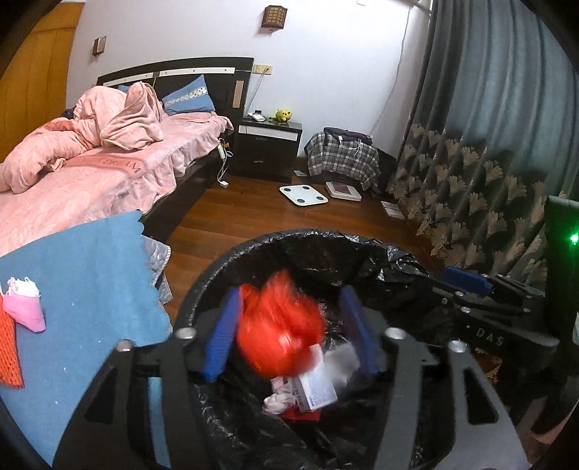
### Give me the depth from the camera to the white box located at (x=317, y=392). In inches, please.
10 inches

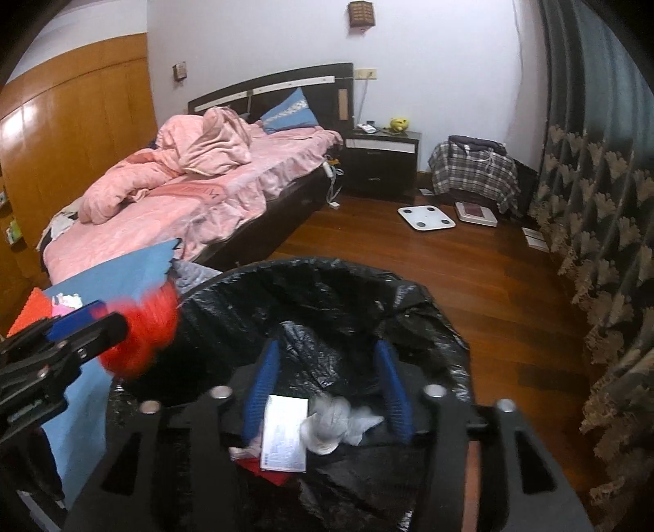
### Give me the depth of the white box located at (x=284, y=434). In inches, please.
11 inches

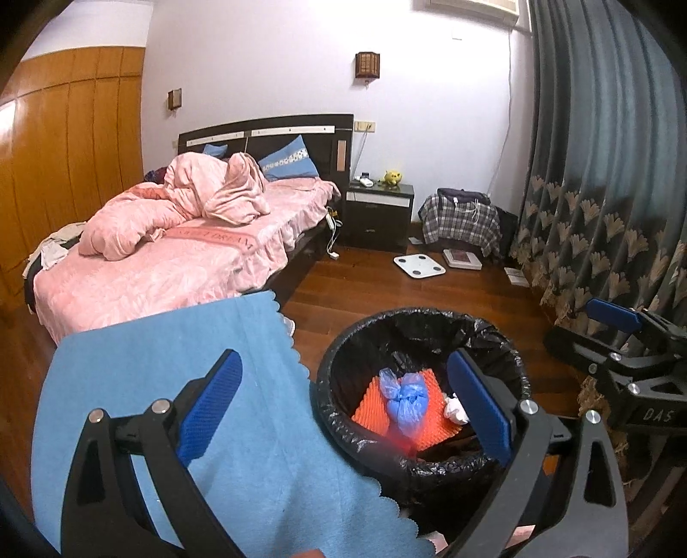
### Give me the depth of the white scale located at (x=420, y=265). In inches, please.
71 inches

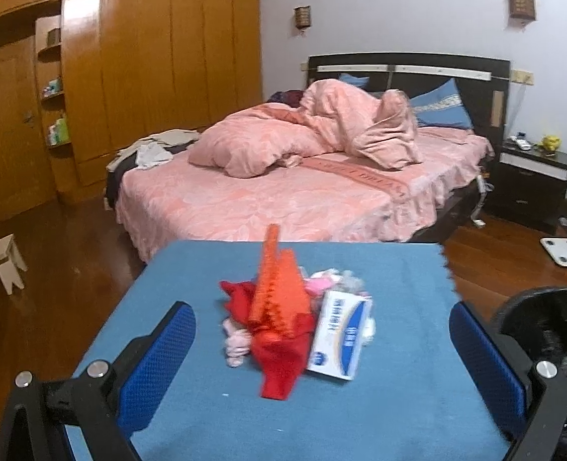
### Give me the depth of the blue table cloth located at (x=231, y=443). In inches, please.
11 inches

